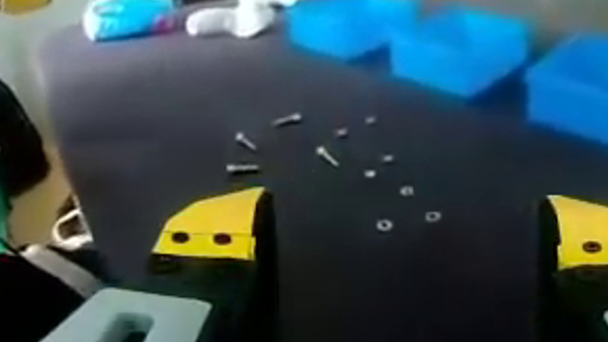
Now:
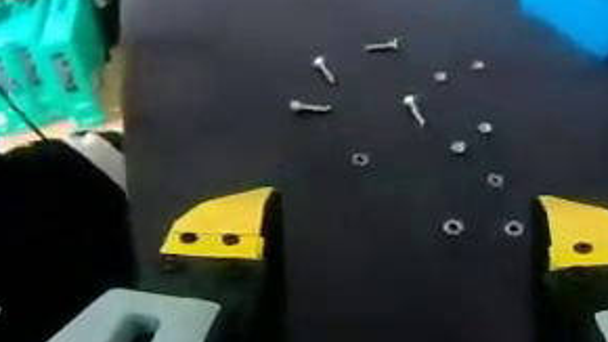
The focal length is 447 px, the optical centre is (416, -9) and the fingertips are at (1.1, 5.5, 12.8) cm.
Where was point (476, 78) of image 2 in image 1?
[371, 129]
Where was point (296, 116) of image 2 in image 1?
[232, 175]
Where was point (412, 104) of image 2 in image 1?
[324, 153]
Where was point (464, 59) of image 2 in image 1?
[357, 118]
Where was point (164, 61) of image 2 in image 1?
[106, 150]
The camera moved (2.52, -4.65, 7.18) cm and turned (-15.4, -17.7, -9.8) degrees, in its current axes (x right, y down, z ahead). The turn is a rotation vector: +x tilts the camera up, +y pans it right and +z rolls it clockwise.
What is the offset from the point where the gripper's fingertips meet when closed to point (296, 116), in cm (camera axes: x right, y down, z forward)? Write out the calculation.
Same point in image 1: (232, 175)
Lens distortion: too large to triangulate
Depth by eye ≈ 27.3 cm
Right of the camera ≈ -7.8 cm
Down from the camera ≈ 8.1 cm
Offset = (right, down, depth) − fingertips = (-7.8, 8.1, 27.3) − (1.1, 5.5, 12.8) = (-8.9, 2.6, 14.5) cm
If I closed now, would that point be between the fingertips? no
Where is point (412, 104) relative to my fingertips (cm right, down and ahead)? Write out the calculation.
Same point in image 1: (324, 153)
Lens distortion: too large to triangulate
Depth by eye ≈ 29.4 cm
Right of the camera ≈ -0.3 cm
Down from the camera ≈ 7.6 cm
Offset = (right, down, depth) − fingertips = (-0.3, 7.6, 29.4) − (1.1, 5.5, 12.8) = (-1.4, 2.1, 16.6) cm
If I closed now, would that point be between the fingertips? no
